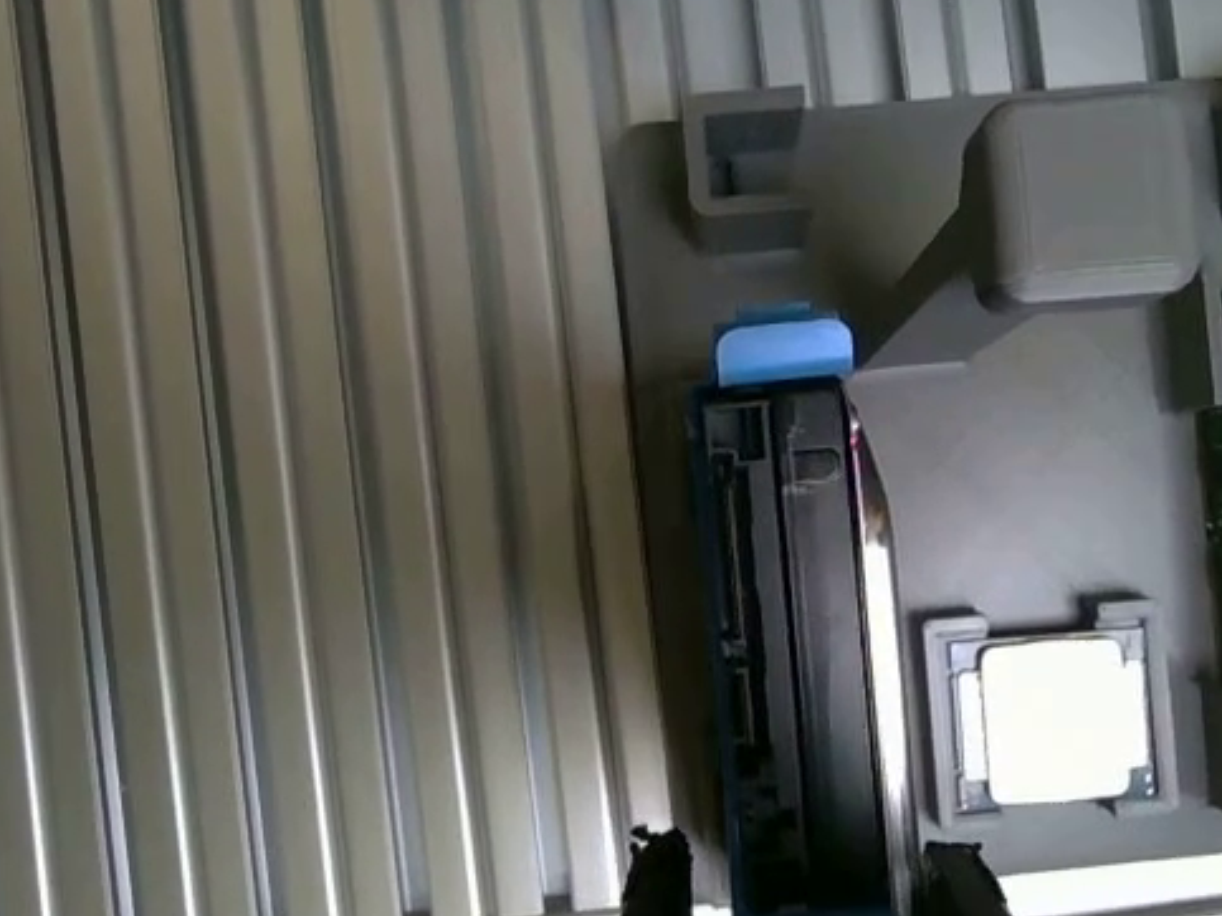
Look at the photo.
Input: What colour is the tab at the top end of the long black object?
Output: Light blue
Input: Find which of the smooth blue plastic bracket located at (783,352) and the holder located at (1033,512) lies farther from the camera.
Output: the holder
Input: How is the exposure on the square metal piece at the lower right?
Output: Overexposed, nearly pure white
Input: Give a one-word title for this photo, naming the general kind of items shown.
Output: Hardware
